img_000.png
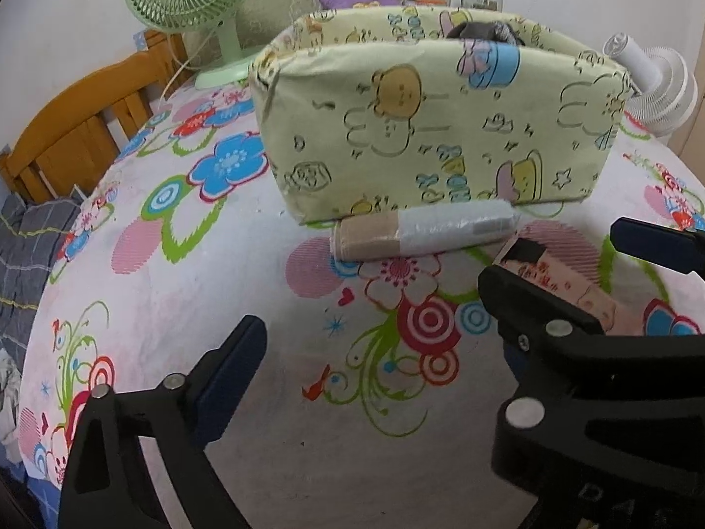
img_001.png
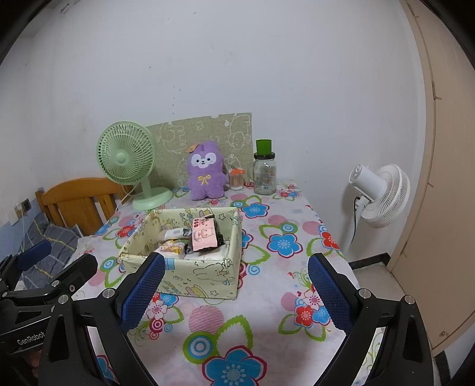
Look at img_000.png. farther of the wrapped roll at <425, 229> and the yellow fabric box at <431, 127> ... The wrapped roll.
